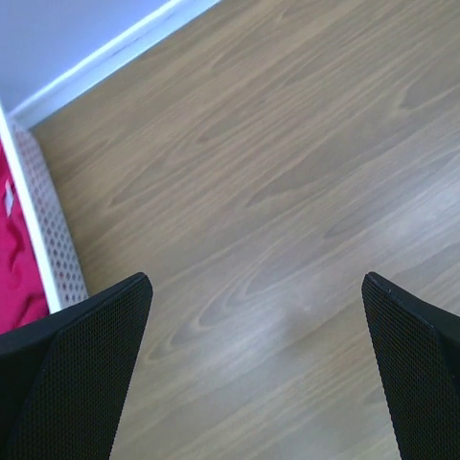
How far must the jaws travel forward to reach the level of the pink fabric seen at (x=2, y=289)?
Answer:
97 mm
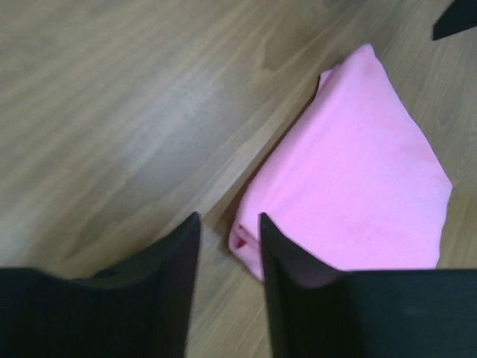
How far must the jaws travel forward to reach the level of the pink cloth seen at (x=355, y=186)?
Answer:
69 mm
